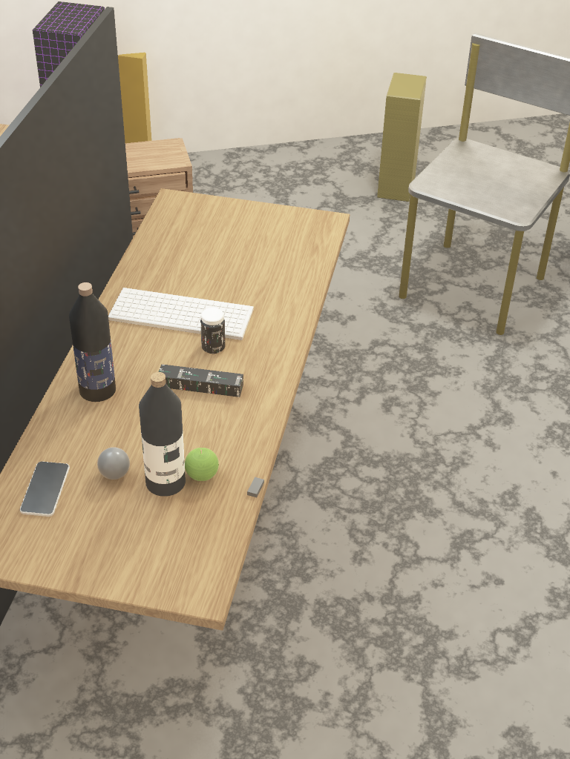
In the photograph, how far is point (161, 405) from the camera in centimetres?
226.2

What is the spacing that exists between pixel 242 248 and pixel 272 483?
70.9 centimetres

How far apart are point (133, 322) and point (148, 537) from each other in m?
0.721

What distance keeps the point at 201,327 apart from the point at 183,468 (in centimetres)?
46.3

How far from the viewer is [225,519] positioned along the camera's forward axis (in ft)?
7.797

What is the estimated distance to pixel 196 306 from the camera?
2.901 m

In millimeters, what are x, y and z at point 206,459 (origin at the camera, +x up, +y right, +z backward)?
(-176, -171, -2418)

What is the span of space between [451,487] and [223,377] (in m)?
0.972

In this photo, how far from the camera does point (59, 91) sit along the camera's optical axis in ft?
8.970

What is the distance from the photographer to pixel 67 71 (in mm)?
2766

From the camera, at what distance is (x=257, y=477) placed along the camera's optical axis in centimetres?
245.5

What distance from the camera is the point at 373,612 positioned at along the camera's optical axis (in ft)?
9.730

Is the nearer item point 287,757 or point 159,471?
point 159,471

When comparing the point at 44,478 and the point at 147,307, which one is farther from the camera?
the point at 147,307

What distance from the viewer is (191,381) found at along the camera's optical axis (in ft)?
8.717

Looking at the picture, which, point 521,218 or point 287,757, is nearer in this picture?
point 287,757

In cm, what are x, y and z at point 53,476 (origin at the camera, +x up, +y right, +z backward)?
(-21.6, -51.3, -244.8)

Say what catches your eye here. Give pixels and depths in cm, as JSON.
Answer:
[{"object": "box", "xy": [202, 380], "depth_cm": 265.5}, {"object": "block", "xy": [255, 487], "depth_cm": 243.4}]
